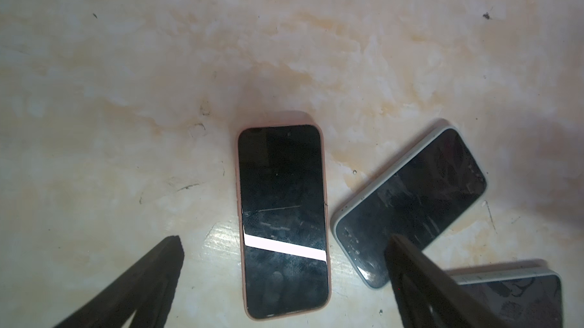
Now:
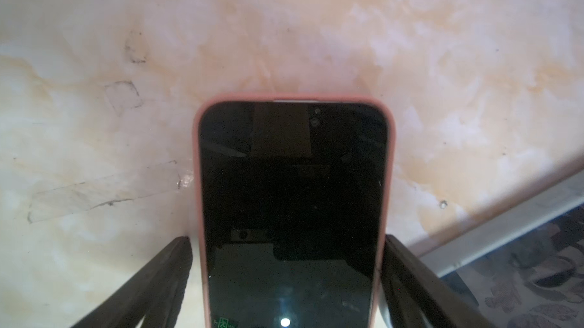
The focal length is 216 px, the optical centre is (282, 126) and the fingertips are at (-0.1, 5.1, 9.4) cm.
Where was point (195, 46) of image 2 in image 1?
[232, 106]
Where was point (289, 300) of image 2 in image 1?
[283, 228]
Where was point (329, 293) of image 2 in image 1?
[304, 222]
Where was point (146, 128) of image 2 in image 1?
[208, 145]
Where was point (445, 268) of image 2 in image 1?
[358, 202]
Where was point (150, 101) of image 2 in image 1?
[210, 132]
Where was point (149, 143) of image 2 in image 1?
[208, 152]
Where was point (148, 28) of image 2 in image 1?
[211, 99]
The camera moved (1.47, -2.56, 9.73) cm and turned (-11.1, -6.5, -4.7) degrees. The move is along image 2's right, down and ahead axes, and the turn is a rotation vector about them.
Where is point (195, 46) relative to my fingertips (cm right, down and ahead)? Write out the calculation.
In image 1: (232, 106)
Lens distortion: small
Corrected for the turn = (232, 106) rotated by (11.1, 6.5, 4.7) degrees = (259, 60)
Disparity in x = 259 - 195 = 64 px
Pixels from centre = 259 - 282 = -23 px
Depth = (focal length · move right - pixels from centre · move ahead) / disparity = (216 · 1.47 - (-23) · 9.73) / 64 = (317.52 - (-223.79)) / 64 = 541.31 / 64 = 8.5 cm
Right of the camera = (x - centre x) · depth / focal length = (195 - 282) · 8.5 / 216 = -3.4 cm
Down from the camera = (y - centre y) · depth / focal length = (46 - 126) · 8.5 / 216 = -3.1 cm
From the fingertips = (right, down, depth) - fingertips = (-3.4, -3.1, 8.5) - (-0.1, 5.1, 9.4) = (-3.3, -8.2, -0.9) cm
Between the fingers? no
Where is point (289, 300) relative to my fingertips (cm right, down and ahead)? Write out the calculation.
In image 1: (283, 228)
Lens distortion: small
Corrected for the turn = (283, 228) rotated by (11.1, 6.5, 4.7) degrees = (301, 182)
Disparity in y = 182 - 300 = -118 px
Pixels from centre = 182 - 126 = 56 px
Depth = (focal length · move down - pixels from centre · move ahead) / disparity = (216 · (-2.56) - 56 · 9.73) / (-118) = (-552.96 - 544.88) / (-118) = -1097.84 / (-118) = 9.3 cm
Right of the camera ≈ 0.3 cm
Down from the camera ≈ 7.1 cm
From the fingertips = (right, down, depth) - fingertips = (0.3, 7.1, 9.3) - (-0.1, 5.1, 9.4) = (0.4, 2.0, -0.1) cm
Between the fingers? maybe
